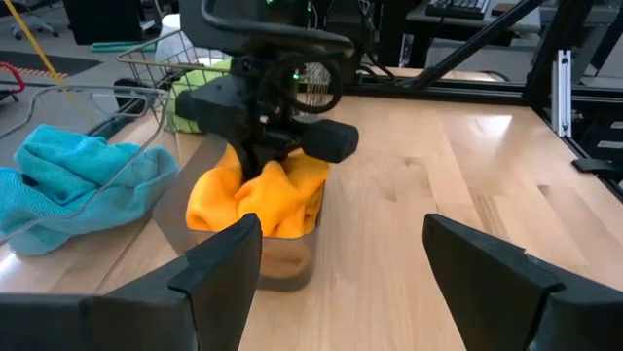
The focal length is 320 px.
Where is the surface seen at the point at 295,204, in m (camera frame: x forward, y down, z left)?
(0.258, 0.020, 0.015)

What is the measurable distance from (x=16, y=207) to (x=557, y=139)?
707 mm

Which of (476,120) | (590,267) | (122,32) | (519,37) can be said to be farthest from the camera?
(122,32)

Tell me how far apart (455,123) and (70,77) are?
359.4cm

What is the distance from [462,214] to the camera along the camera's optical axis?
0.375 m

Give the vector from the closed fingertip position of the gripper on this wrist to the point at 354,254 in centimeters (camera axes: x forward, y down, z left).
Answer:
(21.8, 5.9, -3.2)

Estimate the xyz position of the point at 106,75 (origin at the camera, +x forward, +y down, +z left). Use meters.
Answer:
(2.982, -0.988, 1.982)

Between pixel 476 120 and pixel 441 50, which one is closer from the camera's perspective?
pixel 476 120

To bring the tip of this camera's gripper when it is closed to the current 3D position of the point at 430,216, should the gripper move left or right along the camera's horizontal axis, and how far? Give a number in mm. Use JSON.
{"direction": "right", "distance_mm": 28}

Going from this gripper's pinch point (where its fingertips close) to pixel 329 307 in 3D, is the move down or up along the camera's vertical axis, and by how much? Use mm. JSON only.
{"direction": "down", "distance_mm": 95}

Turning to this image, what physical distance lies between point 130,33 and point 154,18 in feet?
2.740

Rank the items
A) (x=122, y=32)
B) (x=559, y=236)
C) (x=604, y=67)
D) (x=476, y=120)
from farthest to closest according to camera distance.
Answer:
(x=122, y=32) → (x=604, y=67) → (x=476, y=120) → (x=559, y=236)

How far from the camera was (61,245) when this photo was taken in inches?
12.94

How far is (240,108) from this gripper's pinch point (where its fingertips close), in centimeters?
15.6

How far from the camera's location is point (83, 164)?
33.1cm

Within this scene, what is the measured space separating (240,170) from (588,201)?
1.407ft

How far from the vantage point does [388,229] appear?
0.355 meters

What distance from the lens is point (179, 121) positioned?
498mm

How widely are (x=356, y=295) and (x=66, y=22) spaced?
18.207 feet

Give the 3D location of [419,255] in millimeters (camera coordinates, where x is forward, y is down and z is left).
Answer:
(327, 79, -109)

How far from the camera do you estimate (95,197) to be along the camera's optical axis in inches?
12.37

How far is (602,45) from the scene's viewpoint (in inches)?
99.52

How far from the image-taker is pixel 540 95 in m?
0.589

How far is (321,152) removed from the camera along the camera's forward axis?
271 millimetres

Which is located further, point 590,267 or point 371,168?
point 371,168

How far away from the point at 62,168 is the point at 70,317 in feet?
1.213

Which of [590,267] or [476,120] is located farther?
[476,120]
